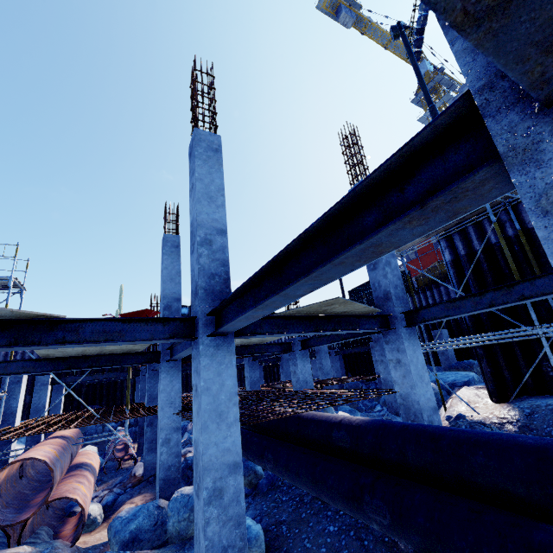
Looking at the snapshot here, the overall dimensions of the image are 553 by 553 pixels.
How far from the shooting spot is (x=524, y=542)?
8.11 feet

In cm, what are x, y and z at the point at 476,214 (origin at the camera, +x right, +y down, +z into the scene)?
(705, -218, 974)

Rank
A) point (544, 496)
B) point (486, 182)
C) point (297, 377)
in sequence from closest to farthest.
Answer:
point (486, 182) → point (544, 496) → point (297, 377)

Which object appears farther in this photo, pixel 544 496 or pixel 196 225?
pixel 196 225

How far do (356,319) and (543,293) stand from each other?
11.1ft

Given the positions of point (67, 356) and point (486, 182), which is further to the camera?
point (67, 356)

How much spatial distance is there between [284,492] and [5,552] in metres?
5.82

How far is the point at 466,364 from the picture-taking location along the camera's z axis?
15.0 m

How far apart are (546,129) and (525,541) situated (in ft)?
11.6

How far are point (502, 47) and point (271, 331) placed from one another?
520 cm

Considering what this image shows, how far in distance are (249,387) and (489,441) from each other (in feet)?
42.7

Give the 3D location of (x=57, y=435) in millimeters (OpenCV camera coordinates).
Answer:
(-7520, 5473, 9492)

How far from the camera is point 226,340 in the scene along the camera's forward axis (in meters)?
4.78

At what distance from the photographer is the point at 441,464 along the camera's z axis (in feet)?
11.0

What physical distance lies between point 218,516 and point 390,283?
19.9 feet

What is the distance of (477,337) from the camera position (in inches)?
322

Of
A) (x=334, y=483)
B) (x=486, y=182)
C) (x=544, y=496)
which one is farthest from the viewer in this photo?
(x=334, y=483)

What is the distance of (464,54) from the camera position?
1.09 meters

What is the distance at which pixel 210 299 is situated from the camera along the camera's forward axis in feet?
16.0

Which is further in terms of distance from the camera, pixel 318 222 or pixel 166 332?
pixel 166 332

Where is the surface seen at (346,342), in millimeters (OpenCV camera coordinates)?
(6622, 6216, 26000)

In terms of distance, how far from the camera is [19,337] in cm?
374

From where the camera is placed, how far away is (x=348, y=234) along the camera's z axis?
2.01 m
